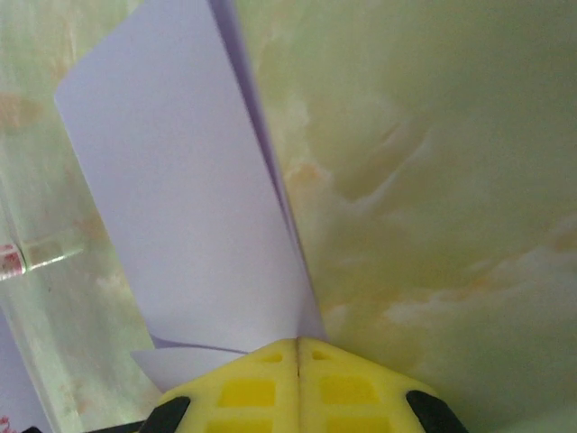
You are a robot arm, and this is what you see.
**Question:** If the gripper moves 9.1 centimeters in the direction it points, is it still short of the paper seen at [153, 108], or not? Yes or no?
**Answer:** No.

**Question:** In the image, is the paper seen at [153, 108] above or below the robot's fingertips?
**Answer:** The paper seen at [153, 108] appears above the robot's fingertips in the image.

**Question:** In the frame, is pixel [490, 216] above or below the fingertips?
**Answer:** In the frame, pixel [490, 216] is above the fingertips.

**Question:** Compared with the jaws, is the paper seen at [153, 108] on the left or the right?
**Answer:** Left, that's it.

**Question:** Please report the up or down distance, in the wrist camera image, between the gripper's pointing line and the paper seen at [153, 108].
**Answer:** Approximately 5.7 centimeters up.

